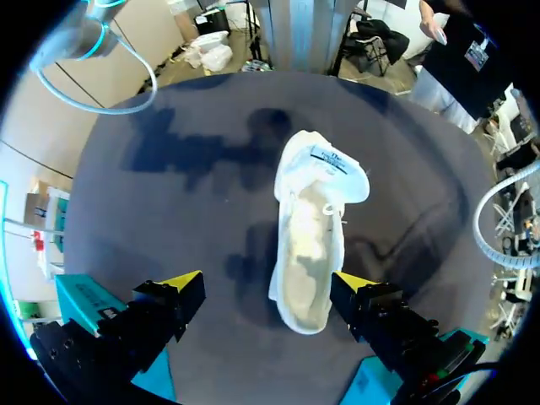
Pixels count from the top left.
Operator: What distance is pixel (319, 63) from the camera at?
Robot: 0.576 m
Operator: Which is closest to the camera between pixel (187, 320) and pixel (253, 273)?
Robot: pixel (187, 320)
Operator: Pixel (123, 205) is how far from the camera?
Robot: 0.332 m
Operator: Answer this for the image: pixel (413, 251) closer to the camera than pixel (154, 257)? Return a boolean.
Robot: true
Operator: How far is it from pixel (187, 320) over to pixel (154, 257)?
Robot: 0.295 m
Operator: From this vantage point, how far off is pixel (136, 94)?
Robot: 1.440 m
